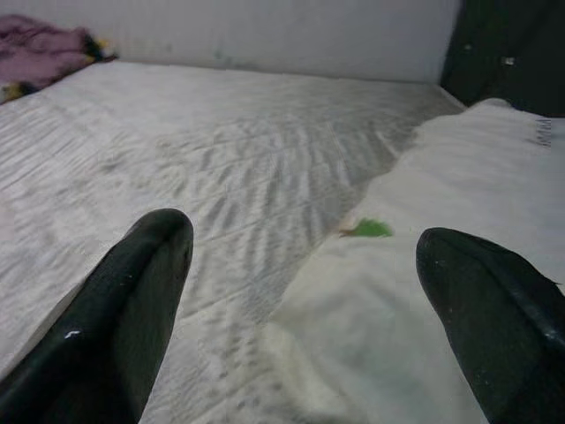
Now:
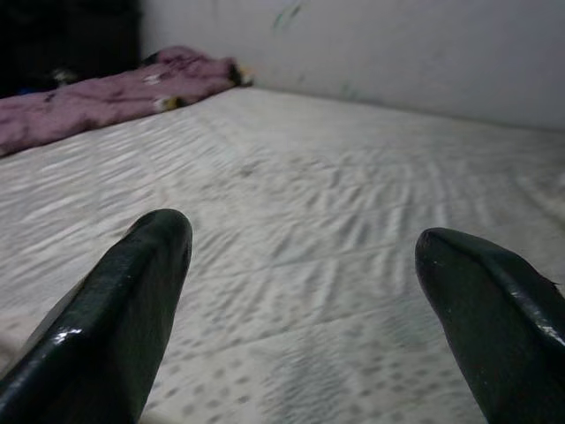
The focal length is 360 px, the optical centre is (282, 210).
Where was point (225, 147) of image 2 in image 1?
[84, 139]
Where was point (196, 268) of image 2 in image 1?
[50, 289]
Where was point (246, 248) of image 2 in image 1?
hidden
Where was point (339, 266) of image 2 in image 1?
[204, 254]
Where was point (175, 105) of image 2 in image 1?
[19, 92]
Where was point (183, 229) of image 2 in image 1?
on the gripper
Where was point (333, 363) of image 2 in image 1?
[194, 355]
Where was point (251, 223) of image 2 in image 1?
[113, 226]
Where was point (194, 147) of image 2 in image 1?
[46, 144]
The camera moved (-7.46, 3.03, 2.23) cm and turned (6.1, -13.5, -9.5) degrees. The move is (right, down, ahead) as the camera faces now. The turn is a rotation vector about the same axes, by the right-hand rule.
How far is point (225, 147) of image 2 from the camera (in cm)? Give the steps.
Same point in image 1: (84, 139)
Lens distortion: small
Corrected for the turn = (84, 139) rotated by (-6.1, 13.5, 9.5) degrees = (195, 161)
Shift in x = 195 − 225 = -30 px
Pixels from centre = 195 − 282 = -87 px
Depth = (focal length × move right − pixels from centre × move ahead) / shift = (360 × (-7.46) − (-87) × 2.23) / (-30) = (-2685.6 − (-194.01)) / (-30) = -2491.59 / (-30) = 83.1 cm
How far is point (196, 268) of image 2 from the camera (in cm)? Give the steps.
Same point in image 1: (50, 289)
Lens distortion: small
Corrected for the turn = (50, 289) rotated by (-6.1, 13.5, 9.5) degrees = (141, 289)
Shift in x = 141 − 196 = -55 px
Pixels from centre = 141 − 282 = -141 px
Depth = (focal length × move right − pixels from centre × move ahead) / shift = (360 × (-7.46) − (-141) × 2.23) / (-55) = (-2685.6 − (-314.43)) / (-55) = -2371.17 / (-55) = 43.1 cm
